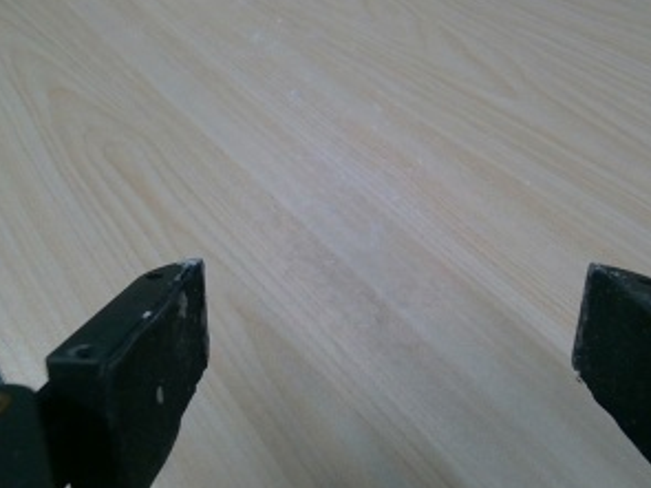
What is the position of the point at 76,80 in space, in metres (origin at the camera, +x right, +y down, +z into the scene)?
(-0.120, -0.079, 0.235)

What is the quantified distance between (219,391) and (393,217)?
0.09 m

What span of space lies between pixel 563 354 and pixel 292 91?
0.16 m

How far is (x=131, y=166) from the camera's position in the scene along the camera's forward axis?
20.2 cm

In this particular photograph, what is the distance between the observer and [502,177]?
201 millimetres

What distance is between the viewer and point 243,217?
18.6 cm

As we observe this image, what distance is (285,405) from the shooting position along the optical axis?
0.472ft

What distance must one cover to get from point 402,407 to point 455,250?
0.06 metres

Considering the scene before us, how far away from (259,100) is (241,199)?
0.203 ft

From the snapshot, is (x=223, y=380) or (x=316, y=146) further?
(x=316, y=146)

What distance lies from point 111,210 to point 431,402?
0.14 m

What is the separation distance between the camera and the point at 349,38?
0.26 m

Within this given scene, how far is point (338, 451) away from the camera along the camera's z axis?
13.6 cm

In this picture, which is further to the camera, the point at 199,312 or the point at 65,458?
the point at 199,312

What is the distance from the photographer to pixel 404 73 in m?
0.24

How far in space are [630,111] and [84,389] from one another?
260 millimetres

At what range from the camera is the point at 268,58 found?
247 millimetres

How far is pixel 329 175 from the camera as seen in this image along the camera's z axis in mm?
200

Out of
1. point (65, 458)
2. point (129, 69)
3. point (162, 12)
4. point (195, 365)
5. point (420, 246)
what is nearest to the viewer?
point (65, 458)

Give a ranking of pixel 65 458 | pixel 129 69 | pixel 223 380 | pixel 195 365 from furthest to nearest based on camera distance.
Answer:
pixel 129 69, pixel 223 380, pixel 195 365, pixel 65 458

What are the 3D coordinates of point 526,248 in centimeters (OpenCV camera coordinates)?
(7.7, 0.2, 18.0)

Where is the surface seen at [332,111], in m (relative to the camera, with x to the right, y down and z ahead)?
(0.003, -0.061, 0.224)

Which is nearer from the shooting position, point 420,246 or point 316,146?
point 420,246
